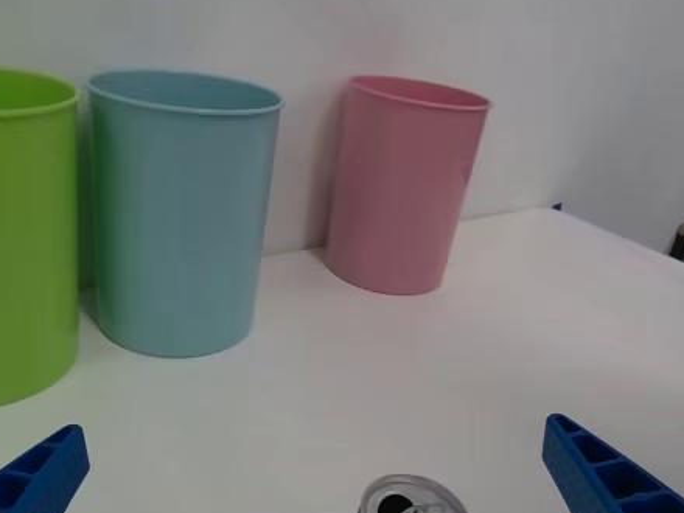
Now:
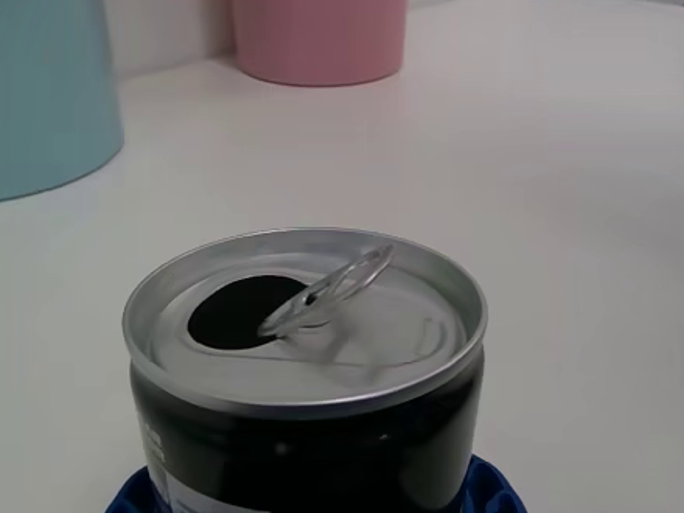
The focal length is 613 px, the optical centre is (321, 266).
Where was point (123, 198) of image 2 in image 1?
[257, 369]
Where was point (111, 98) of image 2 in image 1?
[254, 298]
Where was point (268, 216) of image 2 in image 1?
[347, 401]
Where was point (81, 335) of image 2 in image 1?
[244, 465]
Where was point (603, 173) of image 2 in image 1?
[563, 405]
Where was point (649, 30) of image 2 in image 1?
[629, 275]
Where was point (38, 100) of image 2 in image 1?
[220, 303]
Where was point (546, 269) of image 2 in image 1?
[512, 471]
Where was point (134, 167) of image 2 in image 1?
[261, 344]
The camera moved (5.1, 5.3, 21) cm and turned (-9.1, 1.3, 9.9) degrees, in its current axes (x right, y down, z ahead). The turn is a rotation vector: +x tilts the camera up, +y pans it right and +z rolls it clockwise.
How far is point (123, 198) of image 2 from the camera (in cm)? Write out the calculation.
Same point in image 1: (257, 369)
Lens distortion: small
Without the rotation = (257, 369) rotated by (9.1, -1.3, -9.9) degrees = (254, 282)
Parallax in x = 254 − 123 = 131 px
Pixels from centre = 254 − 321 = -67 px
Depth = (focal length × move right − pixels from centre × move ahead) ÷ parallax = (613 × 5.1 − (-67) × 21) ÷ 131 = (3126.3 − (-1407)) ÷ 131 = 4533.3 ÷ 131 = 34.6 cm
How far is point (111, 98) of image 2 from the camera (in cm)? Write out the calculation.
Same point in image 1: (254, 298)
Lens distortion: small
Without the rotation = (254, 298) rotated by (9.1, -1.3, -9.9) degrees = (238, 213)
Parallax in x = 238 − 111 = 127 px
Pixels from centre = 238 − 321 = -83 px
Depth = (focal length × move right − pixels from centre × move ahead) ÷ parallax = (613 × 5.1 − (-83) × 21) ÷ 127 = (3126.3 − (-1743)) ÷ 127 = 4869.3 ÷ 127 = 38.3 cm
